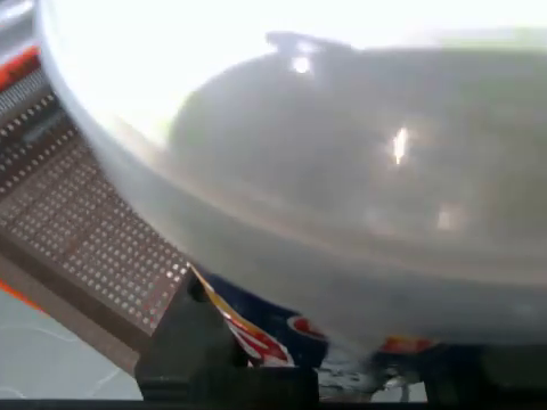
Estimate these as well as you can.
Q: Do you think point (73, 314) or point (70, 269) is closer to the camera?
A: Point (73, 314) is nearer.
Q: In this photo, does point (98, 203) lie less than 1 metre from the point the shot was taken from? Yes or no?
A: yes
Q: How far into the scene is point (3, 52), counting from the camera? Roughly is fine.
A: 0.49 metres or so.
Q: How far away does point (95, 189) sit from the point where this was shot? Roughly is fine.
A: It's roughly 0.51 metres from the lens.
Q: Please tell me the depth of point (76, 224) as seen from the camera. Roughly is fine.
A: Approximately 0.48 metres.
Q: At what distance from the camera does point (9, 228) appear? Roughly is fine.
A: The depth is 0.48 metres.
